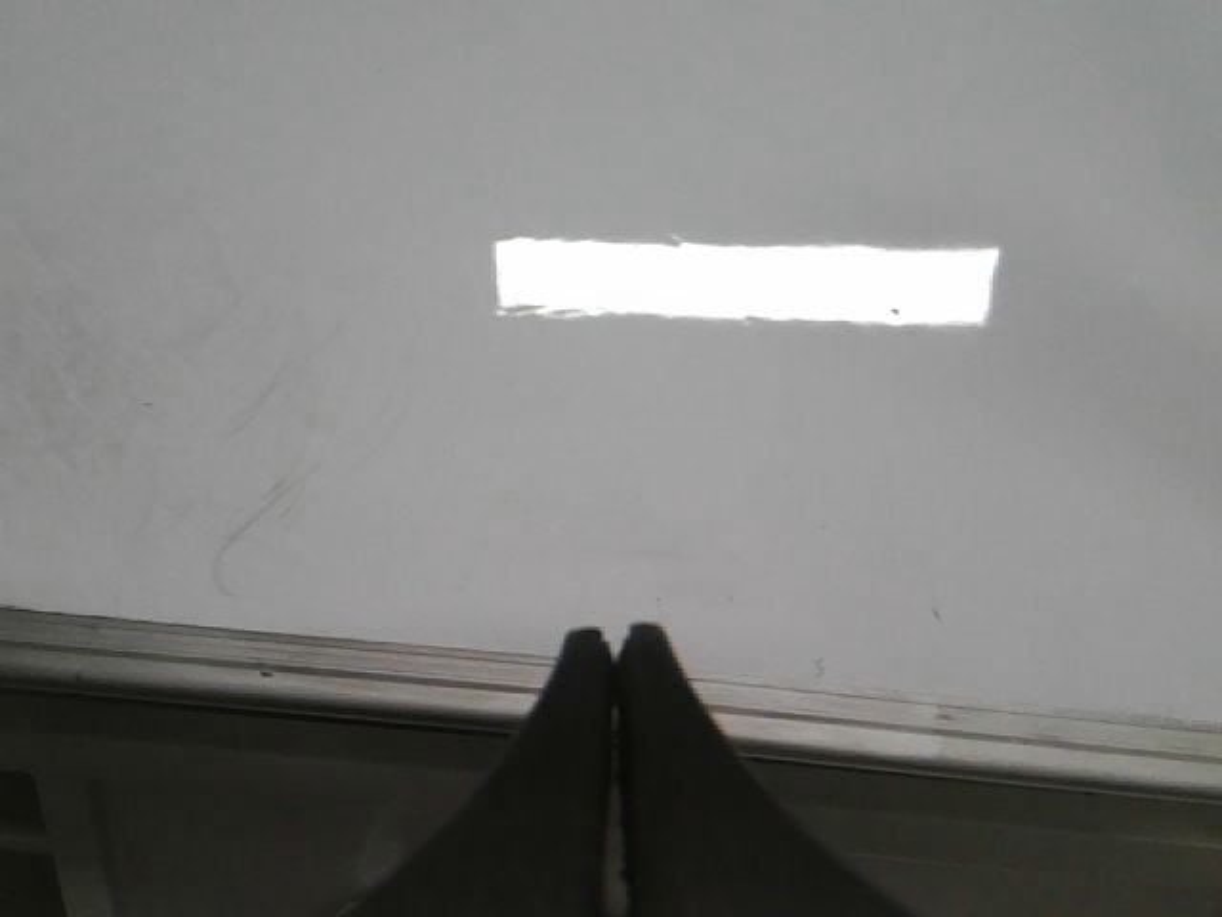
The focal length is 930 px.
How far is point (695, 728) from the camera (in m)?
0.089
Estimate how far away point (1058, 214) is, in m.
0.312
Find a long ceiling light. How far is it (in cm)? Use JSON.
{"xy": [745, 281], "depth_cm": 31.0}
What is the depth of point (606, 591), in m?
0.282
